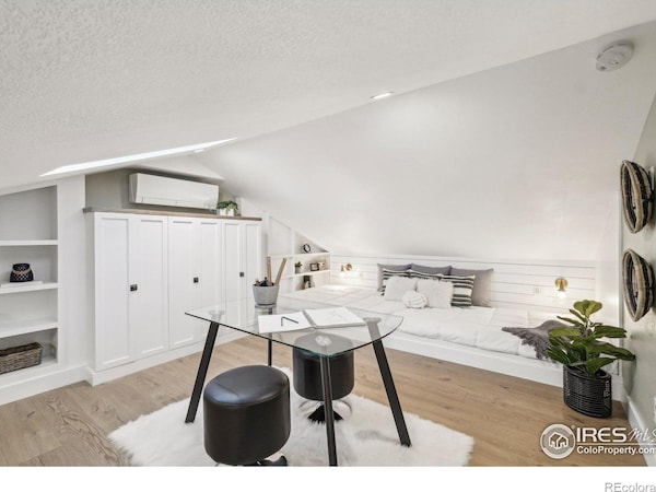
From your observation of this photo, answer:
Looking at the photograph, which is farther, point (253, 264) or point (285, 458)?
point (253, 264)

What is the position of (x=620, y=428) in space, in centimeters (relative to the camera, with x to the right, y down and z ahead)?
(192, 120, 212)

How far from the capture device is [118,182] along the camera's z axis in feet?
11.0

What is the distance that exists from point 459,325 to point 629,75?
2304mm

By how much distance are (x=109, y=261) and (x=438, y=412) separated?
305cm

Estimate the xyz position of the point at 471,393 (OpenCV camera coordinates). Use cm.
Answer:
(117, 120, 261)

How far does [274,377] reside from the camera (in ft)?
5.81

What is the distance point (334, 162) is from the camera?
129 inches

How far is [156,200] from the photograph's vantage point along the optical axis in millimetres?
3473

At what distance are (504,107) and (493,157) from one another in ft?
1.69

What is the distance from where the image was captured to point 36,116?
2.74 ft

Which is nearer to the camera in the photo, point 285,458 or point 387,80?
point 387,80

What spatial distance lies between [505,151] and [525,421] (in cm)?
198

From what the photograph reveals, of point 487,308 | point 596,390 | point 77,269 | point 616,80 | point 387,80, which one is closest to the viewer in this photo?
point 387,80

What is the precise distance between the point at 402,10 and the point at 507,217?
3032 millimetres

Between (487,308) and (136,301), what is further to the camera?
(487,308)

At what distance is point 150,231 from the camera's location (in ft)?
10.4

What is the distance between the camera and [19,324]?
106 inches

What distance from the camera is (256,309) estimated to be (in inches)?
89.8

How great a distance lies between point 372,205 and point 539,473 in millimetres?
3005

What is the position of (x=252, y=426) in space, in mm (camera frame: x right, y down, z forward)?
(-373, 888, 1564)

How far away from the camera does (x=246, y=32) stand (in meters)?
0.68

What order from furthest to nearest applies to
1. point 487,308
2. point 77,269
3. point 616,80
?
point 487,308 → point 77,269 → point 616,80
